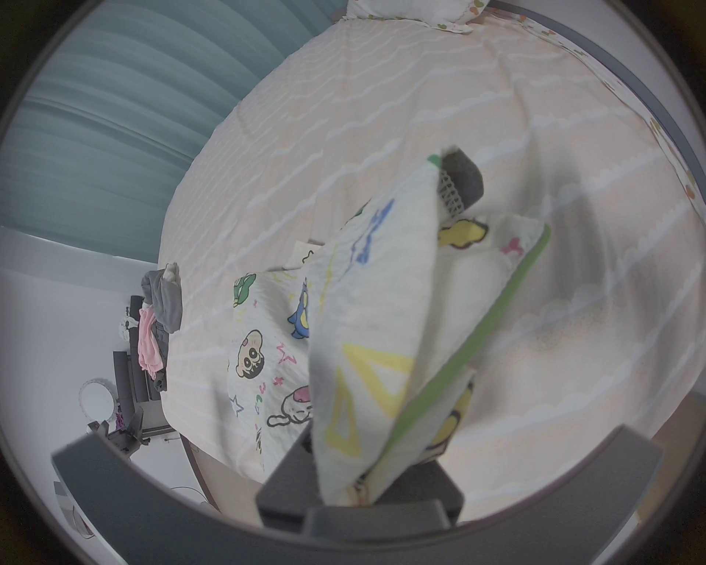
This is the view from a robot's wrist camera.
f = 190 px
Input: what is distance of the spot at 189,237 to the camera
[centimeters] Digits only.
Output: 50.9
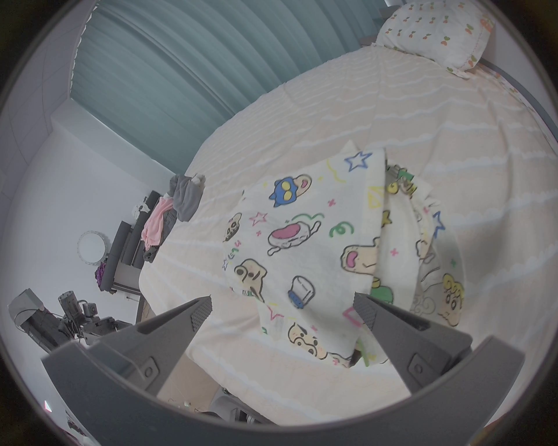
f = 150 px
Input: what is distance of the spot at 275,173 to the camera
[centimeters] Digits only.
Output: 32.8
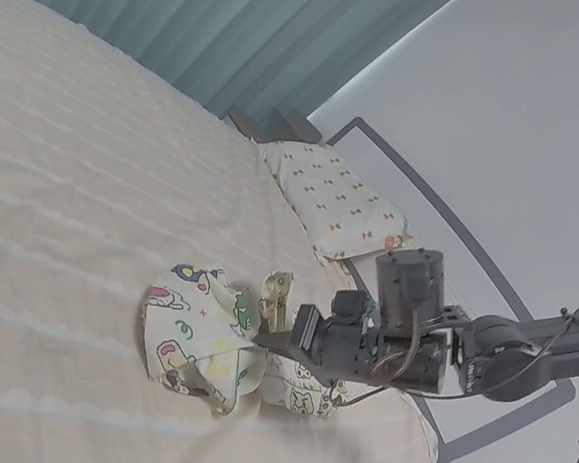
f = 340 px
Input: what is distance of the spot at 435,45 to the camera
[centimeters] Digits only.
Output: 169.2
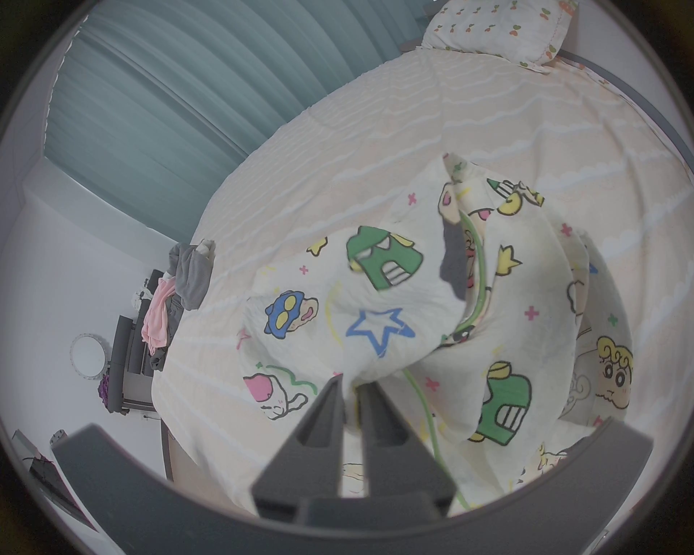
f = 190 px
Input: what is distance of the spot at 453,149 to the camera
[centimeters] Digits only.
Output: 18.1
